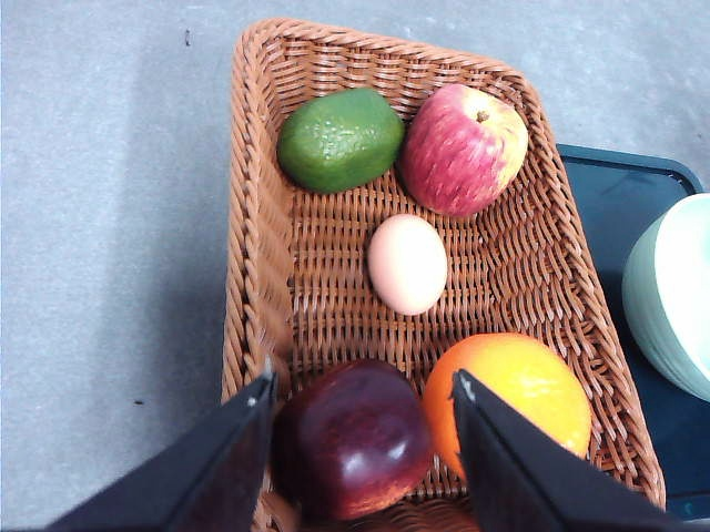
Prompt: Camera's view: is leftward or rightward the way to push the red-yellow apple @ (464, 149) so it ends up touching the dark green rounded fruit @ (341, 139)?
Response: leftward

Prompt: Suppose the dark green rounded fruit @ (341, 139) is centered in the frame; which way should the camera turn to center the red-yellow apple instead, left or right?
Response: right

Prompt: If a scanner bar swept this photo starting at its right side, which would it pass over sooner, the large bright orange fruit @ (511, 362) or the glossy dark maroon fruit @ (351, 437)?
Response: the large bright orange fruit

